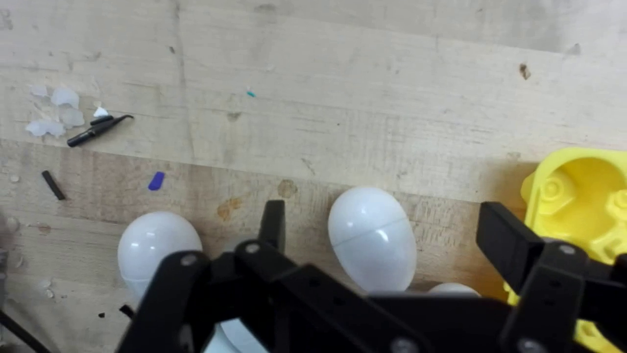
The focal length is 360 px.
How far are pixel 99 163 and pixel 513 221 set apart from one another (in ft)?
0.76

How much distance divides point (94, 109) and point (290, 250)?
14.9 centimetres

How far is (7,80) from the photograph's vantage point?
0.712ft

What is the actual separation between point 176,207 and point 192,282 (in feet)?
0.48

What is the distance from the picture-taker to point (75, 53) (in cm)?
21.2

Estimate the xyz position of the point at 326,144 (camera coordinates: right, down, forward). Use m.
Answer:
(0.007, -0.020, 0.218)

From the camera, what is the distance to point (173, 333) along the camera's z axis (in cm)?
8.0

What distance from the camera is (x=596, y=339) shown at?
210 mm

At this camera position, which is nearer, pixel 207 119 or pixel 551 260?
pixel 551 260

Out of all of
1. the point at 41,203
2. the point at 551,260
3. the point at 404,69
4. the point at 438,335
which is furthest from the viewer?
the point at 41,203

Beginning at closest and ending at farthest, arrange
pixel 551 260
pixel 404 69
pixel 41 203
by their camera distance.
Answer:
pixel 551 260, pixel 404 69, pixel 41 203

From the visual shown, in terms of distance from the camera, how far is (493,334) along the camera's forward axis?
84 millimetres

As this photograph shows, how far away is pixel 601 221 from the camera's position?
0.20 metres

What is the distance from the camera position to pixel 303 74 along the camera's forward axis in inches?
8.25

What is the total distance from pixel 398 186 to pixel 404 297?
0.430 ft

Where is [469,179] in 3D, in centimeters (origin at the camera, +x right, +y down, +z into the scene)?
(9.4, 0.1, 22.0)

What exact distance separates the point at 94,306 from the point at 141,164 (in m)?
0.11

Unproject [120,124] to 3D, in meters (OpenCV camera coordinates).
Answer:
(-0.119, -0.033, 0.220)

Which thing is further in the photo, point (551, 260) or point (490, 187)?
point (490, 187)

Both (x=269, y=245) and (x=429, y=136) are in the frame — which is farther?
(x=429, y=136)

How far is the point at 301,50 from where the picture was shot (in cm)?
20.7

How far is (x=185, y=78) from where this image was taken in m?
0.21

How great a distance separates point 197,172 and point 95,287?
0.367 ft
